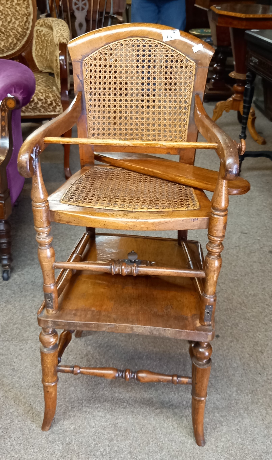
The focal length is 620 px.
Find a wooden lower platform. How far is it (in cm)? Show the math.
Pixel: (133, 293)
Endpoints: (39, 314), (197, 292)
Size in pixels = √((197 - 39)² + (314 - 292)²) = 160 px
True size ≈ 34.3 cm
Distance from the camera = focal length × true size / size in pixels = 620 × 34.3 / 160 = 132.9 cm
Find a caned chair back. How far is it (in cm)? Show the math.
Pixel: (138, 83)
Endpoints: (74, 79), (203, 86)
Size in pixels = √((203 - 74)² + (86 - 79)²) = 129 px
True size ≈ 30.6 cm
Distance from the camera = focal length × true size / size in pixels = 620 × 30.6 / 129 = 147.1 cm
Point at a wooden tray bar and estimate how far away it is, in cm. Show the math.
Pixel: (133, 142)
Endpoints: (43, 140), (217, 145)
Size in pixels = √((217 - 43)² + (145 - 140)²) = 174 px
True size ≈ 33.8 cm
Distance from the camera = focal length × true size / size in pixels = 620 × 33.8 / 174 = 120.4 cm
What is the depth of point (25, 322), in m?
1.678
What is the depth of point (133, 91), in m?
1.474
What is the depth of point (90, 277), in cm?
139.5
